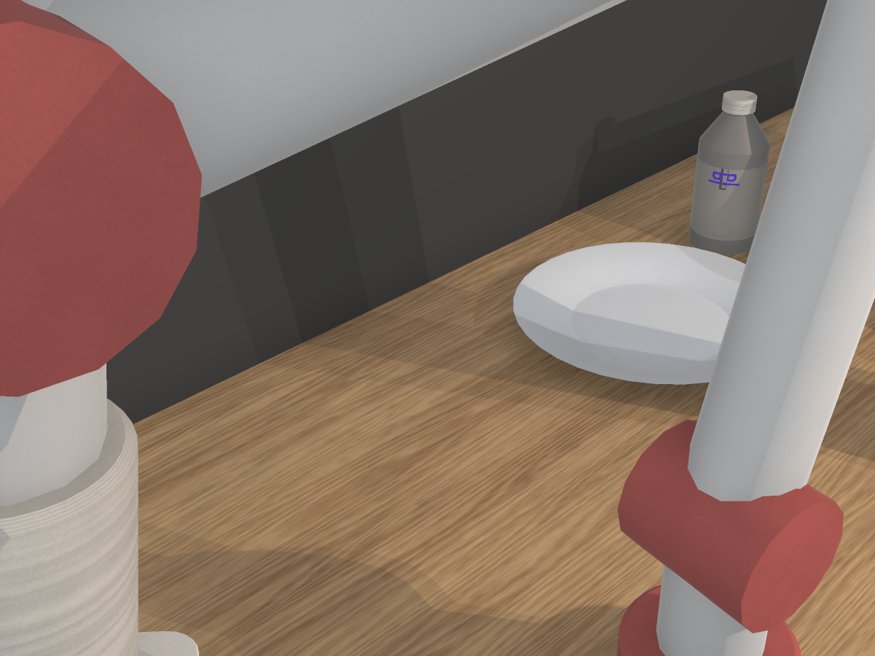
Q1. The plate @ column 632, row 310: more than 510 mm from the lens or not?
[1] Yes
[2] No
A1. 1

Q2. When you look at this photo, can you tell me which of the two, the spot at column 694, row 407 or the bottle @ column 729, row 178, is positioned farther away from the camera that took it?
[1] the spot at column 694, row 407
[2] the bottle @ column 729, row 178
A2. 2

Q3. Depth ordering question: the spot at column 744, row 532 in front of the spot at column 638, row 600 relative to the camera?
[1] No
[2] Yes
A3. 2

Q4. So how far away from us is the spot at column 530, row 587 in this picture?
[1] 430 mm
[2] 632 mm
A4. 2

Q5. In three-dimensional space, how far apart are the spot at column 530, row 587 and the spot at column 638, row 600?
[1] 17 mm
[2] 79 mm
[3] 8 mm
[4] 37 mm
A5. 2

